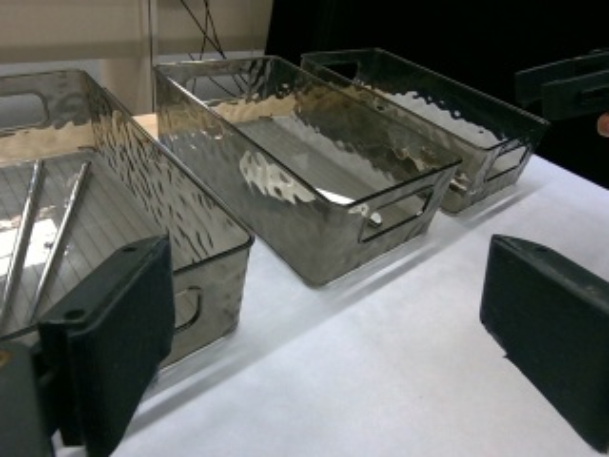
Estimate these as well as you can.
### Estimate the camera's range to the chopsticks near (21, 233). In inches, please.
11.5 in

### Distance of the point at (480, 246) relative to the chopsticks near (21, 233)? In inches, please.
15.0 in

### what is distance of the point at (410, 336) to the camera
In inches, please.
11.3 in

### Which is the closer of the two, the point at (297, 402) or the point at (225, 35)?
the point at (297, 402)

